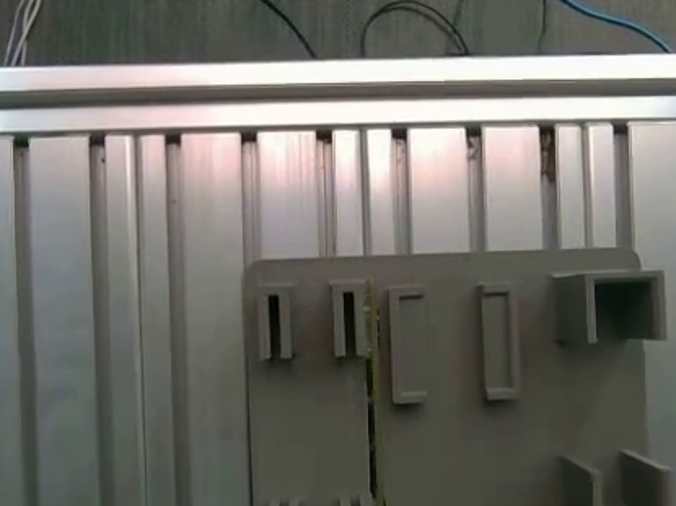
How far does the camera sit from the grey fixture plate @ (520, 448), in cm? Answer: 32.7 centimetres.
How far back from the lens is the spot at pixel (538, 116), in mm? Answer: Roughly 350 millimetres.
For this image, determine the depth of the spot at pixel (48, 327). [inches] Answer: Looks like 13.2 inches.
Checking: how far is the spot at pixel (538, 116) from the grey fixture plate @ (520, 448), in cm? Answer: Around 17.5 centimetres, point to point.
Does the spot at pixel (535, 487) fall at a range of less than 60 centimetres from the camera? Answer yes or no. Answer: Yes
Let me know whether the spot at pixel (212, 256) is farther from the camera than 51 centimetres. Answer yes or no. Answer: No
